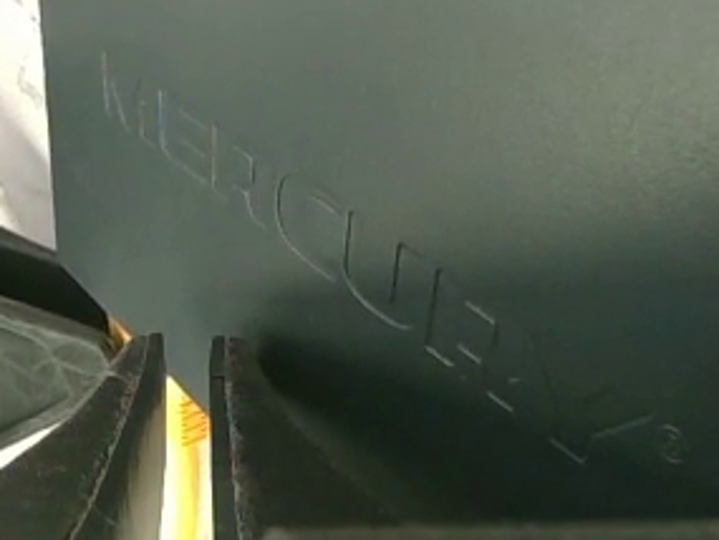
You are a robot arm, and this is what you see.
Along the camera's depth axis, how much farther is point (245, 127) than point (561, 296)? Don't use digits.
Thirty-three millimetres.
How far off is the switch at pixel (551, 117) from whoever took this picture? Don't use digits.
Ninety-one millimetres.
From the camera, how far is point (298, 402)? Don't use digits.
One hundred forty-two millimetres.
